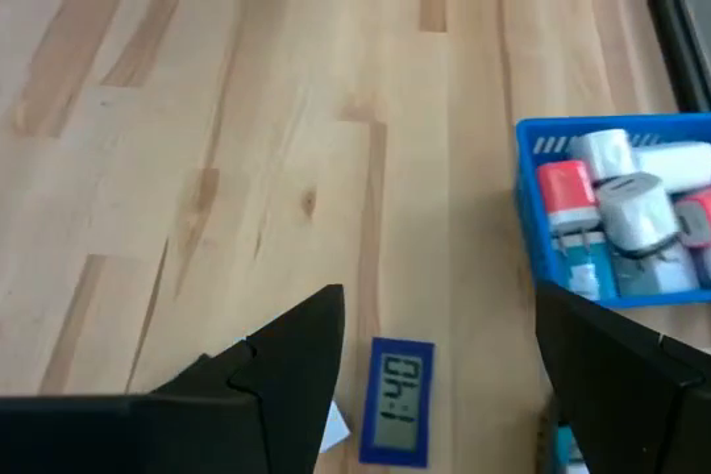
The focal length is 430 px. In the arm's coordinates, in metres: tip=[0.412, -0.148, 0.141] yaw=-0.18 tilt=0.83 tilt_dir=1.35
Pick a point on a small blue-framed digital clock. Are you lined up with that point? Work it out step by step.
Small blue-framed digital clock: at (394, 429)
Where the gripper would land if it went straight down: (417, 383)
Offset right in the image ≈ -0.012 m
Offset up in the image ≈ -0.023 m
Image right, in the arm's axes = (cos(yaw), sin(yaw)) = (cos(-0.18), sin(-0.18)) = (0.984, -0.179)
Image up, in the arm's axes = (-sin(yaw), cos(yaw)) = (0.179, 0.984)
Move = offset right × image right + offset up × image up = -0.012 × (0.984, -0.179) + (-0.023) × (0.179, 0.984) = (-0.016, -0.020) m
Goal = tip + move = (0.412, -0.148) + (-0.016, -0.020) = (0.396, -0.168) m
Distance to move = √((-0.016)² + (-0.020)²) = 0.026 m
Lined up (within 0.02 m)? 0.026 ≥ 0.02, so no
